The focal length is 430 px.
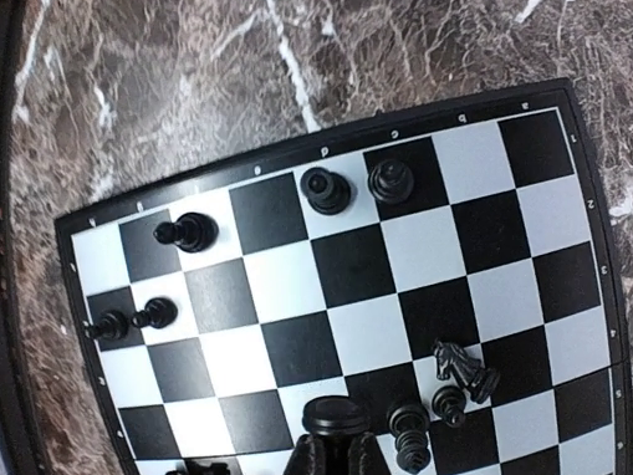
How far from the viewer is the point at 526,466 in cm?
17.2

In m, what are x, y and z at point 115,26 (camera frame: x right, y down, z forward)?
(-0.126, -0.129, 0.222)

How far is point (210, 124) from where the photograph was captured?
0.695 ft

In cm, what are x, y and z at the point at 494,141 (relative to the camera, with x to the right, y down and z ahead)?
(7.9, -4.3, 17.5)

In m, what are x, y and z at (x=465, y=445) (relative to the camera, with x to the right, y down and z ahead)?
(0.070, 0.099, 0.177)

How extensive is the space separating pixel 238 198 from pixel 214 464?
13.5cm

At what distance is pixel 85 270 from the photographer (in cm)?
20.5

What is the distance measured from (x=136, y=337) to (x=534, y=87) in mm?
229

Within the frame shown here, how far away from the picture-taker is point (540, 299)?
172 millimetres

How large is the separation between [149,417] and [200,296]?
0.246ft

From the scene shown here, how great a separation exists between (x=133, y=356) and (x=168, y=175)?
0.314ft

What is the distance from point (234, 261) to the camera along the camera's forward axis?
0.630ft

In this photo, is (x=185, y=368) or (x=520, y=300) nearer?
(x=520, y=300)

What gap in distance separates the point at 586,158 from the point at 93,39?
0.286 metres

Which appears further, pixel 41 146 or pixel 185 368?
pixel 41 146

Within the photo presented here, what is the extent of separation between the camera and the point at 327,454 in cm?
8.6

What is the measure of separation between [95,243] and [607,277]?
25.6cm

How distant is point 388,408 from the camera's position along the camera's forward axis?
7.17 inches

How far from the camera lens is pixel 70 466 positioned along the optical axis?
228mm

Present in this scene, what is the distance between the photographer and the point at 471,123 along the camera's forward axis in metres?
0.177

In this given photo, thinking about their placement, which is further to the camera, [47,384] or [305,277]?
[47,384]
